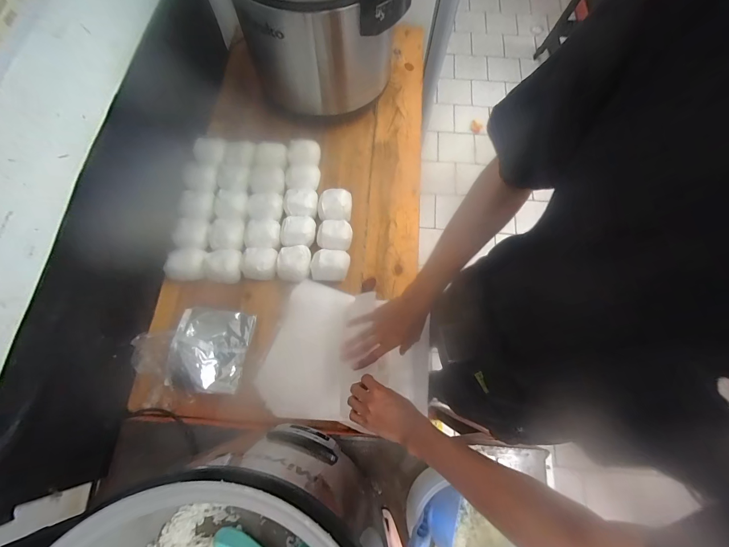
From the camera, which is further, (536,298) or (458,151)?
(458,151)

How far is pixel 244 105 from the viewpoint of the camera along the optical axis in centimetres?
87.5

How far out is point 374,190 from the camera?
32.58 inches

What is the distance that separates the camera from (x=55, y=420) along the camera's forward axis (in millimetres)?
554

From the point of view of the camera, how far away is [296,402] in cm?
64.9

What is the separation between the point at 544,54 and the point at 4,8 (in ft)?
6.896

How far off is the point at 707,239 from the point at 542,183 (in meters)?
0.179

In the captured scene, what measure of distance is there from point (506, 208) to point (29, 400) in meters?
0.826

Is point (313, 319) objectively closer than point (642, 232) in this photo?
No

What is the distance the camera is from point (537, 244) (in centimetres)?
43.9

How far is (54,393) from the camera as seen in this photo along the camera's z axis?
1.858 ft

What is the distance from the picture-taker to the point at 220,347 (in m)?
0.679

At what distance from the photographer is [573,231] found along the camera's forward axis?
0.420 m

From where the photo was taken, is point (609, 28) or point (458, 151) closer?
point (609, 28)

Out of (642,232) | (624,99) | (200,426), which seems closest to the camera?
(624,99)

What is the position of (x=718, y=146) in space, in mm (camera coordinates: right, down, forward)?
(370, -133, 336)

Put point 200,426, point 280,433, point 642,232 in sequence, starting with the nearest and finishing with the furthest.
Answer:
point 642,232 < point 280,433 < point 200,426

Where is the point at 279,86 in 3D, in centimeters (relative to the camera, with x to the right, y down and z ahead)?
(-20.7, -45.5, 78.7)

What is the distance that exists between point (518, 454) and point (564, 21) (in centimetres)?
200.6

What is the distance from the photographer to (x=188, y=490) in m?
0.297

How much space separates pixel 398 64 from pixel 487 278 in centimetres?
77.2

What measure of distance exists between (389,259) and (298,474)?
498 millimetres

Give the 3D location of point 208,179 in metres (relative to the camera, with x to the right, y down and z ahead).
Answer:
(-0.375, -0.226, 0.773)
